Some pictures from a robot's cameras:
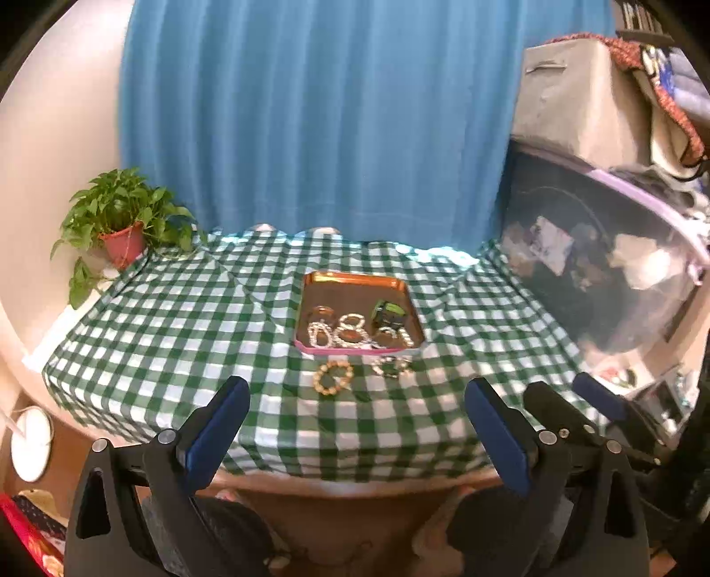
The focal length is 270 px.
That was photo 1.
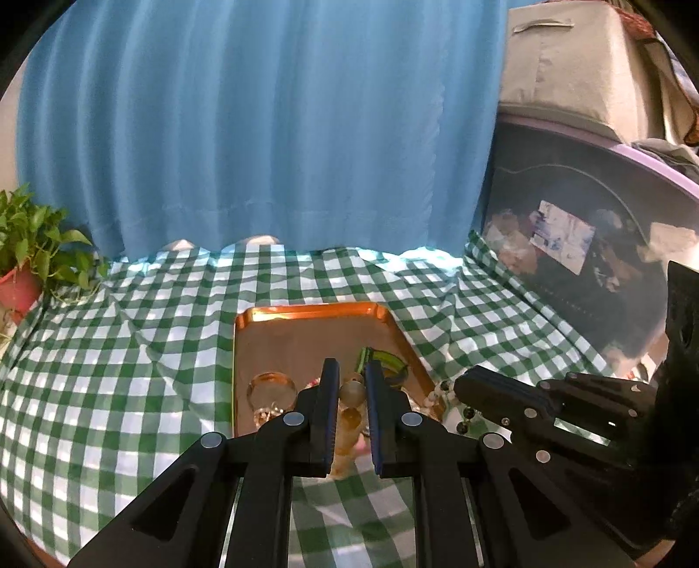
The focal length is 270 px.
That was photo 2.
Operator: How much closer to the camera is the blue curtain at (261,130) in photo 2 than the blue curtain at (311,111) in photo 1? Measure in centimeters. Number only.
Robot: 15.7
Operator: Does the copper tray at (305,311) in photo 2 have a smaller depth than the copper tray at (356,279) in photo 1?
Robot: Yes.
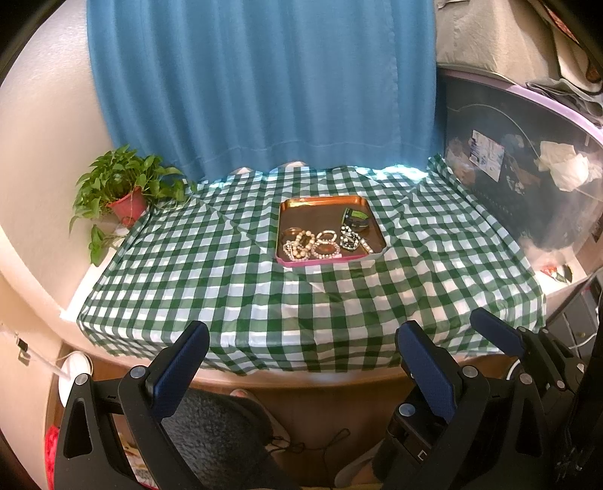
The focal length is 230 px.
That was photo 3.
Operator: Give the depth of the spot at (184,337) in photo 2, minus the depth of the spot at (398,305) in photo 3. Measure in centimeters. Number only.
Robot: -5.7
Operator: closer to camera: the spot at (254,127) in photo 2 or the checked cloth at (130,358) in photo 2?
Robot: checked cloth at (130,358) in photo 2
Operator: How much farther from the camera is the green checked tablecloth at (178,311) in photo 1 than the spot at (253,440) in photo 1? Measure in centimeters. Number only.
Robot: 18.4
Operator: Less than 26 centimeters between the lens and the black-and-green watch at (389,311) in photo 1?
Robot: No.
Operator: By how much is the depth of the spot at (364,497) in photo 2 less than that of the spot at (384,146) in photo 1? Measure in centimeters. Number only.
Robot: 44.3
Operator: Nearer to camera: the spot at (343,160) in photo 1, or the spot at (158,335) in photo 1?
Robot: spot at (158,335) in photo 1
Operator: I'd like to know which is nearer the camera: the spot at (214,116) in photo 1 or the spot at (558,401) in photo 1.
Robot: spot at (558,401) in photo 1
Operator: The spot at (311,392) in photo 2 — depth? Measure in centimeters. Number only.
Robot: 9.7
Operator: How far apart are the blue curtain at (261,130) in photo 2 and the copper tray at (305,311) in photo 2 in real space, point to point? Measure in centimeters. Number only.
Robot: 38.3
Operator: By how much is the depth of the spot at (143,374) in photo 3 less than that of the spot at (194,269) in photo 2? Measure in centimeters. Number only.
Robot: 43.3
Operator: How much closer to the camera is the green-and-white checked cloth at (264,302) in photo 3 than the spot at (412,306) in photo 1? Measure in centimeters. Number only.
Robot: 17.5
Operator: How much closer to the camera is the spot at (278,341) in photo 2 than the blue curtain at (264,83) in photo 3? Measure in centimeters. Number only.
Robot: 21.8
